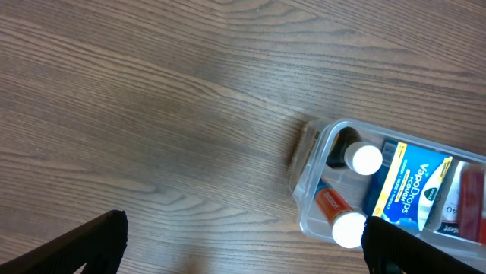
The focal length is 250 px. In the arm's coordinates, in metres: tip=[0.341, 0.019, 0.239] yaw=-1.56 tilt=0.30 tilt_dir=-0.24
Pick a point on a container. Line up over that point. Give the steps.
Container: at (309, 168)
Going straight down, the gripper lands at: (229, 133)
Gap right in the image ≈ 0.086 m
Gap up in the image ≈ -0.027 m
Image right, in the arm's axes = (cos(yaw), sin(yaw)) = (cos(-1.56), sin(-1.56)) = (0.011, -1.000)
Image up, in the arm's axes = (-sin(yaw), cos(yaw)) = (1.000, 0.011)
Move = gap right · image right + gap up · image up = 0.086 · (0.011, -1.000) + (-0.027) · (1.000, 0.011) = (-0.026, -0.086) m
Goal = tip + move = (0.341, 0.019) + (-0.026, -0.086) = (0.315, -0.067) m
Length of the move = √((-0.026)² + (-0.086)²) = 0.090 m
Lined up to begin with (within 0.02 m)? 0.090 ≥ 0.02, so no
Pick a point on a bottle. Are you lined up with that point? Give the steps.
Bottle: at (353, 154)
Going straight down, the gripper lands at: (229, 133)
Gap right in the image ≈ 0.117 m
Gap up in the image ≈ -0.004 m
Image right, in the arm's axes = (cos(yaw), sin(yaw)) = (cos(-1.56), sin(-1.56)) = (0.011, -1.000)
Image up, in the arm's axes = (-sin(yaw), cos(yaw)) = (1.000, 0.011)
Move = gap right · image right + gap up · image up = 0.117 · (0.011, -1.000) + (-0.004) · (1.000, 0.011) = (-0.003, -0.117) m
Goal = tip + move = (0.341, 0.019) + (-0.003, -0.117) = (0.338, -0.098) m
Length of the move = √((-0.003)² + (-0.117)²) = 0.117 m
Lined up (within 0.02 m)? 0.117 ≥ 0.02, so no
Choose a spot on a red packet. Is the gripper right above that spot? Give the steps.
Red packet: at (471, 232)
Going straight down, the gripper lands at: (229, 133)
Gap right in the image ≈ 0.331 m
Gap up in the image ≈ -0.130 m
Image right, in the arm's axes = (cos(yaw), sin(yaw)) = (cos(-1.56), sin(-1.56)) = (0.011, -1.000)
Image up, in the arm's axes = (-sin(yaw), cos(yaw)) = (1.000, 0.011)
Move = gap right · image right + gap up · image up = 0.331 · (0.011, -1.000) + (-0.130) · (1.000, 0.011) = (-0.126, -0.332) m
Goal = tip + move = (0.341, 0.019) + (-0.126, -0.332) = (0.215, -0.313) m
Length of the move = √((-0.126)² + (-0.332)²) = 0.355 m
Lined up (within 0.02 m)? 0.355 ≥ 0.02, so no
